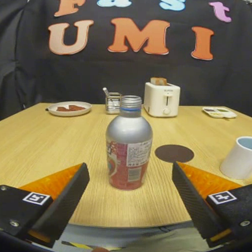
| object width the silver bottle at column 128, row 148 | 2.4 inches. |
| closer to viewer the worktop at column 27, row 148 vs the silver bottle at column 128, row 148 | The silver bottle. |
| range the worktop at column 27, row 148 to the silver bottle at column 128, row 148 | 10.8 inches. |
